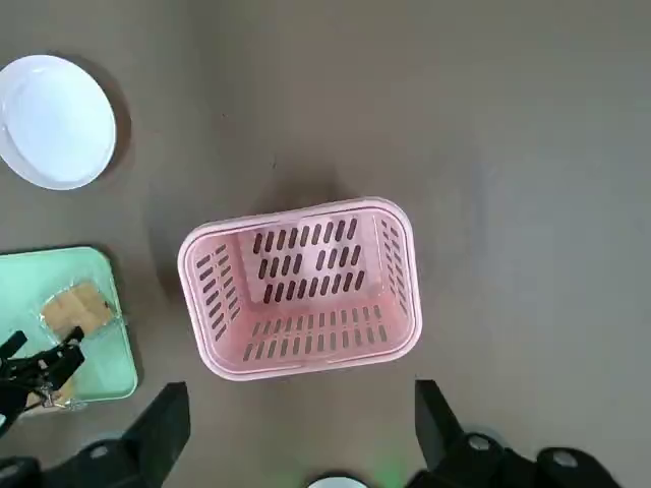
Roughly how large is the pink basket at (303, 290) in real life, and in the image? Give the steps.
Physical span ≈ 27.3 cm
Edge pixels: (189, 309), (415, 273)
Span in pixels = sqrt((415 - 189)^2 + (309 - 273)^2) = 229 px
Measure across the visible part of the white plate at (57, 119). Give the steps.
Physical span ≈ 18.4 cm
Edge pixels: (57, 58), (57, 189)
Span in pixels = 189 - 58 = 131 px
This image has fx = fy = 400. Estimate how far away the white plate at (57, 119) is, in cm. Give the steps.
Depth = focal length * physical span / span in pixels = 400 * 18.4 / 131 = 56.2 cm
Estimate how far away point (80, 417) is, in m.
0.687
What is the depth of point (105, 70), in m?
0.557
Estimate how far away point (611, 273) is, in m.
0.602
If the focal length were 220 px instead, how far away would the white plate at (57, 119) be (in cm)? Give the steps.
Depth = focal length * physical span / span in pixels = 220 * 18.4 / 131 = 30.9 cm
